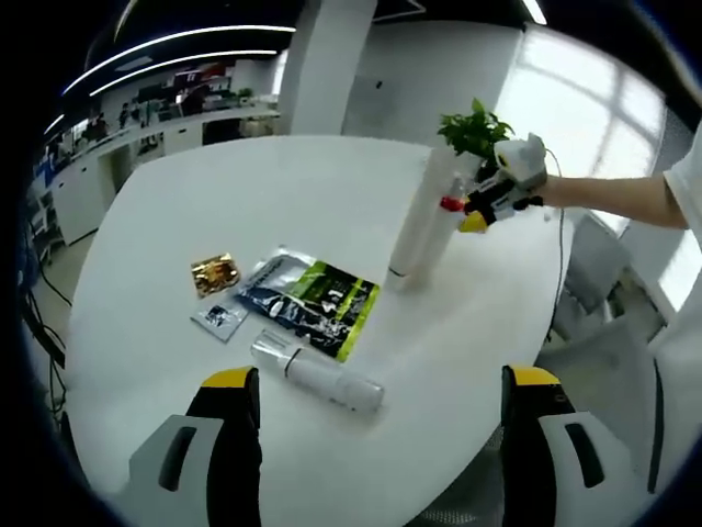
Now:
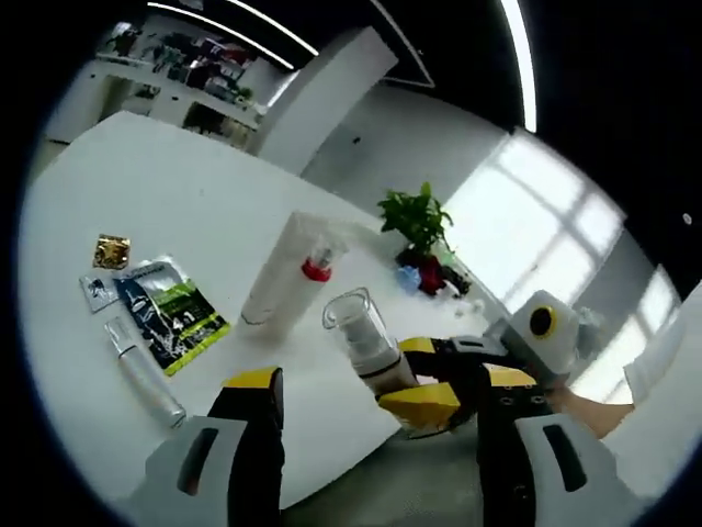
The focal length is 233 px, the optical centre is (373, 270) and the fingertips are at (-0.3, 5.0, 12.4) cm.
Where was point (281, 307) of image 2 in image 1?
[428, 248]
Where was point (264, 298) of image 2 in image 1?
[416, 242]
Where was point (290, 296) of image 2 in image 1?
[434, 234]
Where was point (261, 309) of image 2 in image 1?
[413, 255]
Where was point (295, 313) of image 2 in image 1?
[440, 249]
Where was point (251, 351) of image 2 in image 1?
[407, 301]
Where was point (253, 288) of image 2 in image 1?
[401, 237]
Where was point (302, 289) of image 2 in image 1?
[445, 223]
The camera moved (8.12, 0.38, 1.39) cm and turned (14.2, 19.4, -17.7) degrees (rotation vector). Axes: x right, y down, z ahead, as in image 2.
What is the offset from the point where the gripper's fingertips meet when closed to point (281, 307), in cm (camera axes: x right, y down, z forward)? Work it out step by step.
In image 1: (428, 248)
Lens distortion: too large to triangulate
Depth by eye ≈ 28.1 cm
Right of the camera ≈ -11.9 cm
Down from the camera ≈ 4.8 cm
From the fingertips = (right, down, depth) - fingertips = (-11.9, 4.8, 28.1) - (-0.3, 5.0, 12.4) = (-11.6, -0.2, 15.7) cm
Between the fingers? no
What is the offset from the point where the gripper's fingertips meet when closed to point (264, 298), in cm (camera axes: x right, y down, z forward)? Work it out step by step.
In image 1: (416, 242)
Lens distortion: too large to triangulate
Depth by eye ≈ 24.2 cm
Right of the camera ≈ -12.3 cm
Down from the camera ≈ 3.1 cm
From the fingertips = (right, down, depth) - fingertips = (-12.3, 3.1, 24.2) - (-0.3, 5.0, 12.4) = (-12.0, -1.9, 11.8) cm
Between the fingers? no
